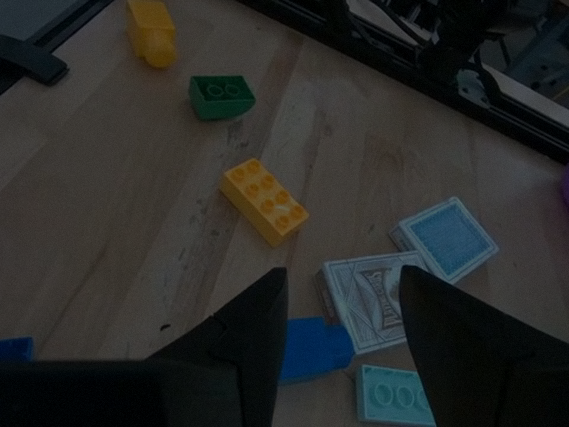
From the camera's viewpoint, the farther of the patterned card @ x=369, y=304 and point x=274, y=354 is the patterned card @ x=369, y=304.
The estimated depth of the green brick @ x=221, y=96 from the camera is 32 centimeters.
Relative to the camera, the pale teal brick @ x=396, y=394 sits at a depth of 24 centimeters.
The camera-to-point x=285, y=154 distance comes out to 34 centimeters.
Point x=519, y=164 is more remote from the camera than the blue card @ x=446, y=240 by 15 centimeters.
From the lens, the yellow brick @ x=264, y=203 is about 27 centimeters away.
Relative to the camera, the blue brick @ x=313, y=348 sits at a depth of 22 centimeters.
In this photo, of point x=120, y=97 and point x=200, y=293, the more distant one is point x=120, y=97.
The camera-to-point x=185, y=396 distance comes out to 4 centimeters.
